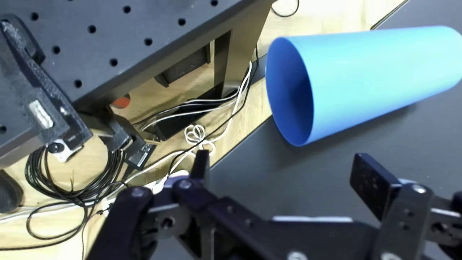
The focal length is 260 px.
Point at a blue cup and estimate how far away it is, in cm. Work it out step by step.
Pixel: (368, 79)
Edges: (361, 32), (368, 120)
Size in pixels = sqrt((368 - 361)^2 + (120 - 32)^2) = 88 px
Physical size: about 6.7 cm
Distance from the camera = focal length * physical size / size in pixels = 260 * 6.7 / 88 = 19.8 cm
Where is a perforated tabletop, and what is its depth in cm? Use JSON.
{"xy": [108, 39], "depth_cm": 20.0}
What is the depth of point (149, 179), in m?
0.977
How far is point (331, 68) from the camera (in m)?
0.174
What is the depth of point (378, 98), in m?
0.193
